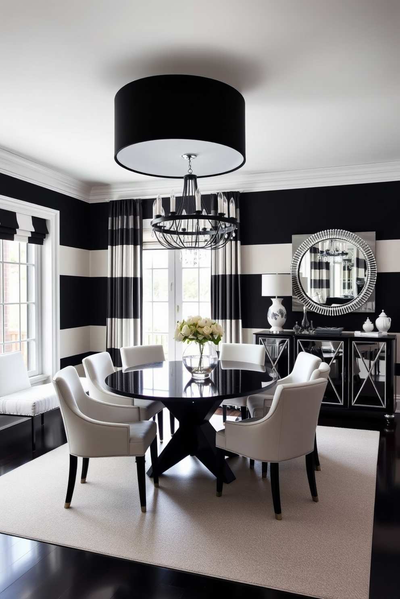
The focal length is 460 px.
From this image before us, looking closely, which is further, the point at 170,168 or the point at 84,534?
the point at 170,168

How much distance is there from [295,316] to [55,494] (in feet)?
11.2

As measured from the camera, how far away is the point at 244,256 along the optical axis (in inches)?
225

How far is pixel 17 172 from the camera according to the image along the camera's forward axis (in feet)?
15.8

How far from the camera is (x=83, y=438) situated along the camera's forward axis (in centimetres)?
287

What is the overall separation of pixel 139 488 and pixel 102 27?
8.85ft

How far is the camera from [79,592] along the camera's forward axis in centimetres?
212

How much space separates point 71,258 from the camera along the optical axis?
5.86m

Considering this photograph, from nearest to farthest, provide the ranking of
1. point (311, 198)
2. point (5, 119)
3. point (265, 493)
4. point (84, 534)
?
point (84, 534) → point (265, 493) → point (5, 119) → point (311, 198)

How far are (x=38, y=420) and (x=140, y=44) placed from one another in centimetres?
387

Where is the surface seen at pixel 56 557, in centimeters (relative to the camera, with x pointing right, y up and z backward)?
(-76, -136, -240)

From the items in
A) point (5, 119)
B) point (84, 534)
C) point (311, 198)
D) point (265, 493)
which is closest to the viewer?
point (84, 534)

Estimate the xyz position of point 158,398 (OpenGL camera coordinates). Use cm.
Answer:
(-26, -63, -289)

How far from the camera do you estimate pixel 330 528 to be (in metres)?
2.68

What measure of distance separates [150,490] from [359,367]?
2.68 metres

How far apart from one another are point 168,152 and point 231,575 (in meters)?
2.61

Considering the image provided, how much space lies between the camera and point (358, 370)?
4.84 metres

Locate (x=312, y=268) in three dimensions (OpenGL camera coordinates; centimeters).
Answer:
(133, 36, -537)

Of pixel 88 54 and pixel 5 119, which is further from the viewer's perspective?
pixel 5 119

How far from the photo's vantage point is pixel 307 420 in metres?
2.87

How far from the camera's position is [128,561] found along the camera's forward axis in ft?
7.72

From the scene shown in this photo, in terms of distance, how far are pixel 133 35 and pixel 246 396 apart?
284 centimetres

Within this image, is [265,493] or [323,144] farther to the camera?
[323,144]
